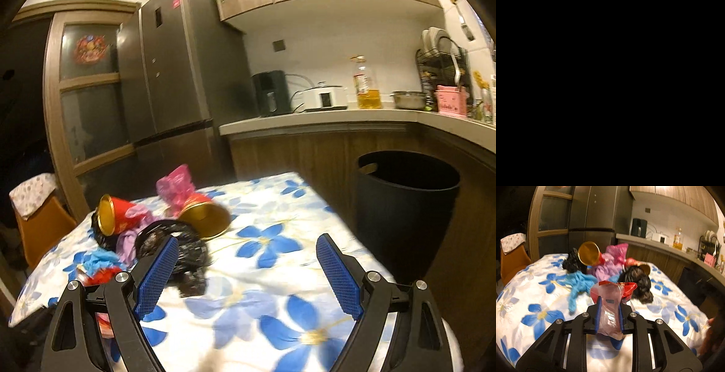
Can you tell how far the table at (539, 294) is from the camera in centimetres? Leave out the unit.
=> 15.5
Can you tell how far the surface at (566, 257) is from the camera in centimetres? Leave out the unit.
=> 43.5
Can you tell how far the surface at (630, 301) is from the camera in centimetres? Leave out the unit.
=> 20.1
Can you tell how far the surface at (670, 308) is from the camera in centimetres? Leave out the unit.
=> 18.4
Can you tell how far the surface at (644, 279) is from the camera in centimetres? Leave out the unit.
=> 21.0
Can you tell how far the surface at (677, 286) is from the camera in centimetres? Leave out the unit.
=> 36.5
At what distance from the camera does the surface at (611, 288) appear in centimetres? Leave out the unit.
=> 11.4
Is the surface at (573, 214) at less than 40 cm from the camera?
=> No.
